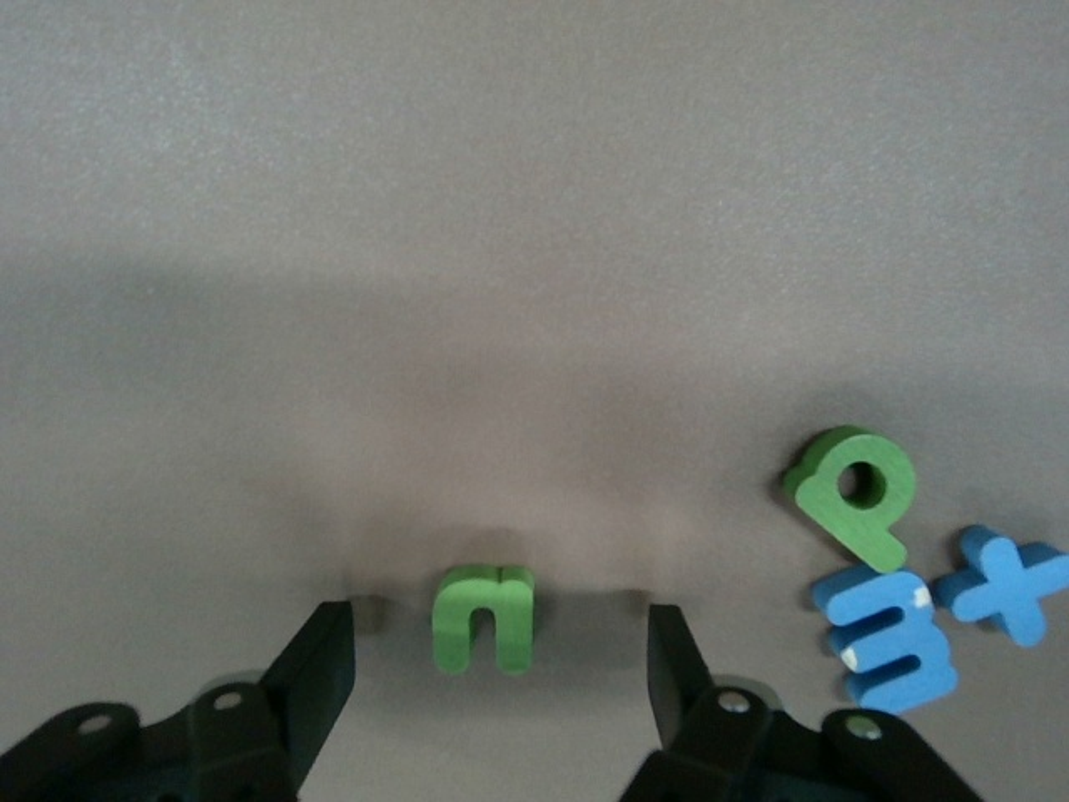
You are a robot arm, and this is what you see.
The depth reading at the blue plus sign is 15cm.
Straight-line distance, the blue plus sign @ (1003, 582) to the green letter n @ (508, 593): 12cm.
